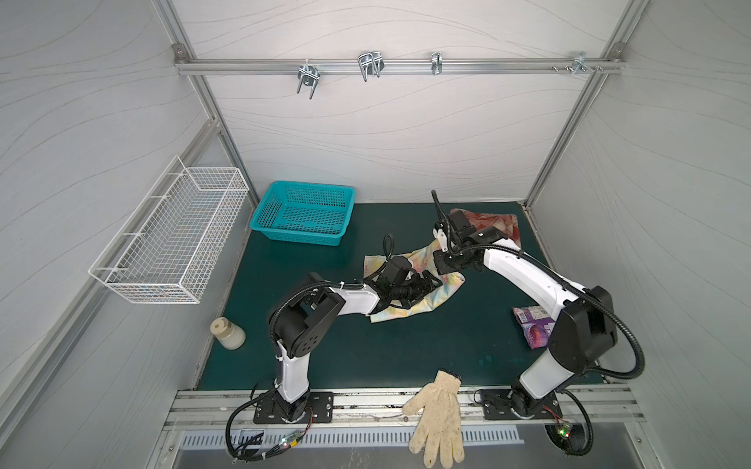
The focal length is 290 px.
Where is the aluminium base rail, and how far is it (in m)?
(193, 408), 0.764 m
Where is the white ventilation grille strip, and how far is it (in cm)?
(471, 434), 72.0 cm
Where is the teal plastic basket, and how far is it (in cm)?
(302, 213), 120.5 cm
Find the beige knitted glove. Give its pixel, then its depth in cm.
(438, 429), 71.9 cm
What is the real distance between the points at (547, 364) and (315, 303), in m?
0.473
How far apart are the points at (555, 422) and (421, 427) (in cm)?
35.0
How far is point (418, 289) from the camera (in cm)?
82.0
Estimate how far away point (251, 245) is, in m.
1.103
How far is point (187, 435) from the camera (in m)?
0.713
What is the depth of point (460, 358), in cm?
83.5
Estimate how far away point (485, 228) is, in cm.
64.2
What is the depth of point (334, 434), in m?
0.718
